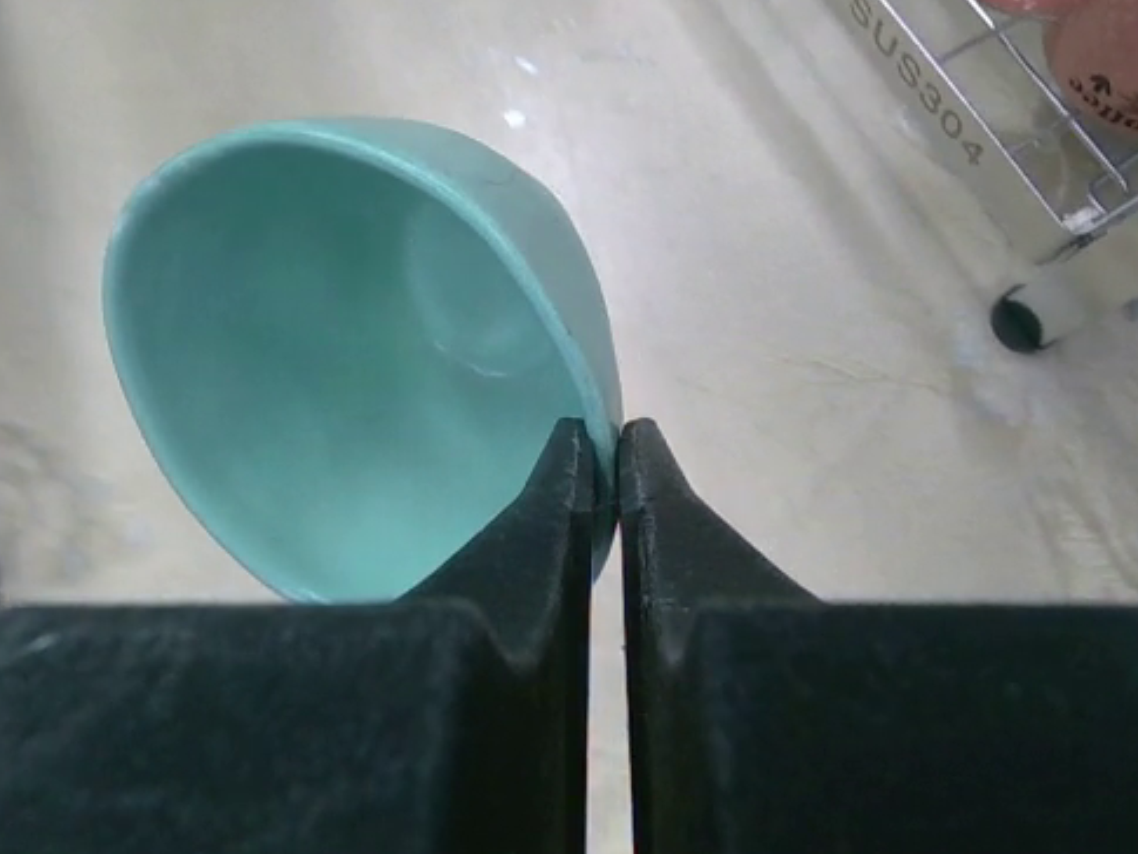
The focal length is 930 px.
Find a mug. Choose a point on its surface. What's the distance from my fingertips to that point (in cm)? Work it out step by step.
Where the fingertips would meet: at (609, 436), depth ≈ 15.0 cm
Mug: at (357, 324), depth ≈ 18.1 cm
Forward = object depth − fingertip depth = 18.1 − 15.0 = 3.1 cm
Right of the fingertips ≈ -4.9 cm
Down from the fingertips ≈ -1.8 cm
Straight-line distance = √(forward² + right² + down²) = √(3.1² + (-4.9)² + (-1.8)²) = 6.1 cm
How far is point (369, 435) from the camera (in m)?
0.18
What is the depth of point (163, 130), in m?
0.36
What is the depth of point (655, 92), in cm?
34.8
